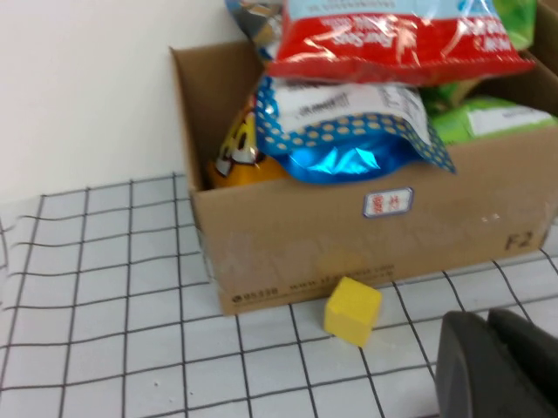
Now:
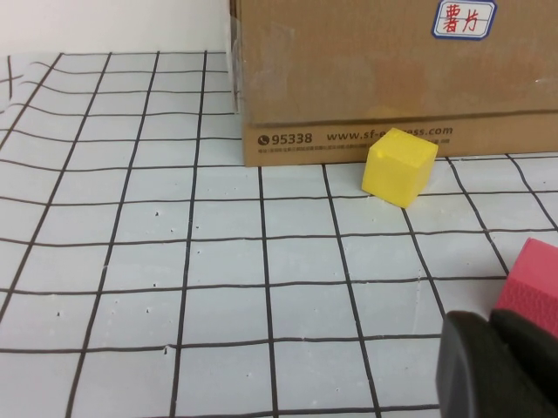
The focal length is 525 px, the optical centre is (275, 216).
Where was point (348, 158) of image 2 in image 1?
[310, 296]
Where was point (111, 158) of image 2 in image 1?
[108, 321]
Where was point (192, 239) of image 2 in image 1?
[188, 407]
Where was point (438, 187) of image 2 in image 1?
[387, 318]
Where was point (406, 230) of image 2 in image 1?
[364, 372]
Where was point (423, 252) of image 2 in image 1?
[379, 396]
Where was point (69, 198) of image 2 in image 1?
[80, 376]
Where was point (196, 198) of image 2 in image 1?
[187, 360]
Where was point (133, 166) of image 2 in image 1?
[129, 329]
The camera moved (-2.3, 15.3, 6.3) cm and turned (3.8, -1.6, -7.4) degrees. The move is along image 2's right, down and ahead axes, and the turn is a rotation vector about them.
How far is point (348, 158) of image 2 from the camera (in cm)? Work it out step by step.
Match in image 1: (310, 296)
Lens distortion: small
Corrected for the turn = (310, 296) rotated by (-3.8, 1.6, 7.4) degrees = (312, 337)
Shift in y = 337 - 158 = 179 px
Pixels from centre = 337 - 216 = 121 px
Depth = (focal length * move down - pixels from centre * move ahead) / shift = (525 * 15.3 - 121 * 6.3) / 179 = (8032.5 - 762.3) / 179 = 7270.2 / 179 = 40.6 cm
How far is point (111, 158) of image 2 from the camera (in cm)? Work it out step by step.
Match in image 1: (108, 321)
Lens distortion: small
Corrected for the turn = (108, 321) rotated by (-3.8, 1.6, 7.4) degrees = (107, 335)
Shift in y = 335 - 158 = 177 px
Pixels from centre = 335 - 216 = 119 px
Depth = (focal length * move down - pixels from centre * move ahead) / shift = (525 * 15.3 - 119 * 6.3) / 177 = (8032.5 - 749.7) / 177 = 7282.8 / 177 = 41.1 cm
